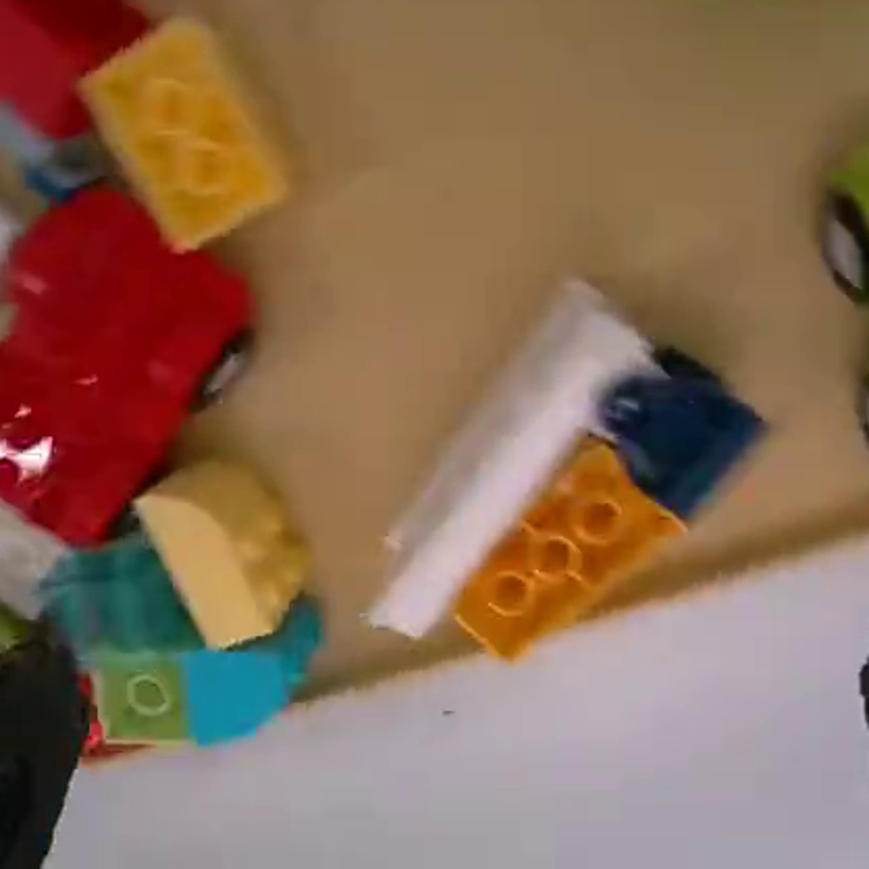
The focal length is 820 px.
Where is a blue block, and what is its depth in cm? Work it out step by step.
Position in the image: (240, 687)
Endpoints: (187, 708), (316, 645)
Size in the image = √((316 - 187)² + (708 - 645)²) = 144 px
Actual size ≈ 3.9 cm
Distance from the camera = focal length · actual size / size in the image = 820 · 3.9 / 144 = 22.2 cm
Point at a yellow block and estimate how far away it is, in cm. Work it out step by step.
Position in the image: (175, 115)
Endpoints: (134, 44), (237, 223)
Size in the image = √((237 - 134)² + (223 - 44)²) = 207 px
Actual size ≈ 5.0 cm
Distance from the camera = focal length · actual size / size in the image = 820 · 5.0 / 207 = 19.8 cm
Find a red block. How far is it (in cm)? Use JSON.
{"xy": [42, 25], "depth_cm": 19.8}
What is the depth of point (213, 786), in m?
0.277
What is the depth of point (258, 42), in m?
0.218
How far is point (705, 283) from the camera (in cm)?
22.0
